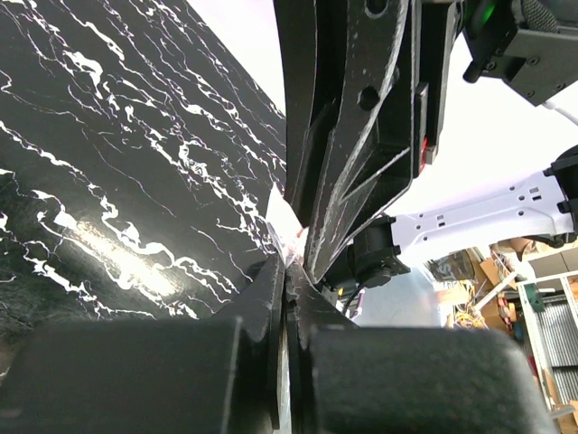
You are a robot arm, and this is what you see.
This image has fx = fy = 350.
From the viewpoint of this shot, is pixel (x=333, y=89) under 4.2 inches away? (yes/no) No.
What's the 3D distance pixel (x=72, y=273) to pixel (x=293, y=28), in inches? Close to 11.2 inches.
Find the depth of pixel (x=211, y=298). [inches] Depth: 16.2 inches.
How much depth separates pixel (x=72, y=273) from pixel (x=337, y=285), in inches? Something like 9.5 inches.
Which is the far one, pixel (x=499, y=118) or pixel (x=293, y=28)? I'd go with pixel (x=499, y=118).
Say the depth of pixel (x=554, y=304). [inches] Its depth is about 118.9 inches.
